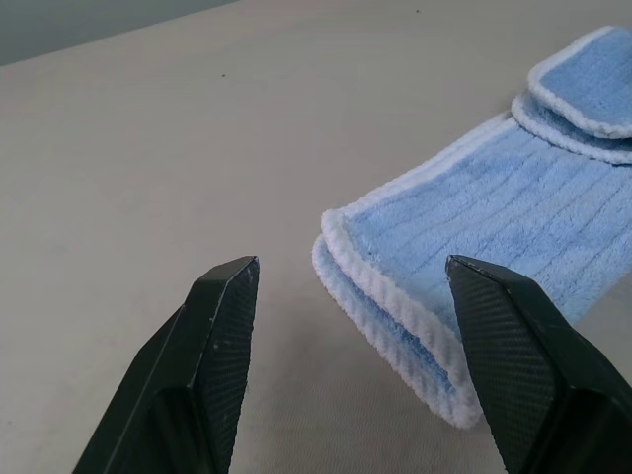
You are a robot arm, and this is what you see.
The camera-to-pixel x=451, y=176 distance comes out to 193 millimetres.
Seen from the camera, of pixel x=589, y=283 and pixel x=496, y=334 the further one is pixel x=589, y=283.
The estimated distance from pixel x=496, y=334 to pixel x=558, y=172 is 150 millimetres.
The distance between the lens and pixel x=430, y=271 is 144 millimetres.
